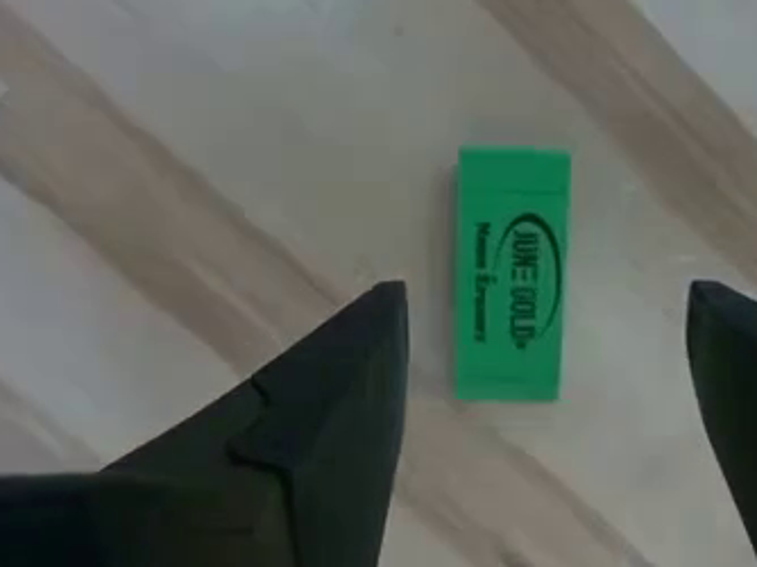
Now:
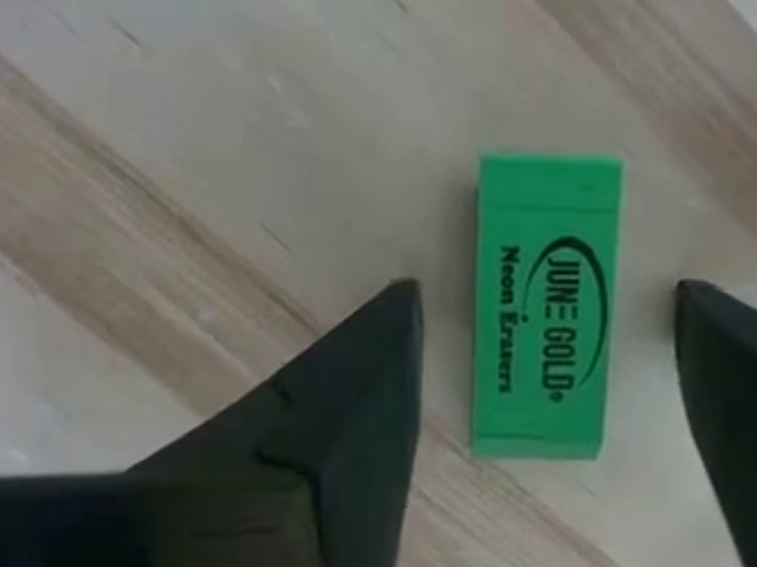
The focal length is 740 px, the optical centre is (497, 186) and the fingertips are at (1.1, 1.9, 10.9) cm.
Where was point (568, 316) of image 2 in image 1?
[530, 278]
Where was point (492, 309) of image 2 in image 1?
[469, 273]
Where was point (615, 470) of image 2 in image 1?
[576, 411]
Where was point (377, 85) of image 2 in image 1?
[378, 94]
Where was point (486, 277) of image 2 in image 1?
[464, 247]
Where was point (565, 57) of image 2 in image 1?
[527, 72]
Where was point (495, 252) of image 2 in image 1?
[470, 227]
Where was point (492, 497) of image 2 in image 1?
[473, 434]
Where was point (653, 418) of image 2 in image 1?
[604, 366]
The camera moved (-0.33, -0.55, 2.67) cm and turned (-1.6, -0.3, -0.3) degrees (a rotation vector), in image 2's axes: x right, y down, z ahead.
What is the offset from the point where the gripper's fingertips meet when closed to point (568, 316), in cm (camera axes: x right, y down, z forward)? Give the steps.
Same point in image 1: (530, 278)
Lens distortion: small
Without the rotation = (530, 278) rotated by (1.6, 0.3, 0.3) degrees = (533, 257)
Shift in y = 257 - 316 = -59 px
Pixels from centre = 257 - 186 = 71 px
Depth = (focal length * move down - pixels from centre * move ahead) / shift = (740 * (-0.55) - 71 * 2.67) / (-59) = (-407 - 189.57) / (-59) = -596.57 / (-59) = 10.1 cm
Right of the camera = (x - centre x) * depth / focal length = (568 - 497) * 10.1 / 740 = 1.0 cm
Down from the camera = (y - centre y) * depth / focal length = (316 - 186) * 10.1 / 740 = 1.8 cm
From the fingertips = (right, down, depth) - fingertips = (1.0, 1.8, 10.1) - (1.1, 1.9, 10.9) = (-0.1, -0.1, -0.8) cm
Would closing now pinch that exact spot? yes
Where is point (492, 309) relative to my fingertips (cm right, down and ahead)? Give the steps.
Same point in image 1: (469, 273)
Lens distortion: small
Without the rotation = (469, 273) rotated by (1.6, 0.3, 0.3) degrees = (473, 252)
Shift in y = 252 - 309 = -57 px
Pixels from centre = 252 - 186 = 66 px
Depth = (focal length * move down - pixels from centre * move ahead) / shift = (740 * (-0.55) - 66 * 2.67) / (-57) = (-407 - 176.22) / (-57) = -583.22 / (-57) = 10.2 cm
Right of the camera = (x - centre x) * depth / focal length = (492 - 497) * 10.2 / 740 = -0.1 cm
Down from the camera = (y - centre y) * depth / focal length = (309 - 186) * 10.2 / 740 = 1.7 cm
From the fingertips = (right, down, depth) - fingertips = (-0.1, 1.7, 10.2) - (1.1, 1.9, 10.9) = (-1.2, -0.2, -0.7) cm
Would closing now pinch that exact spot? yes
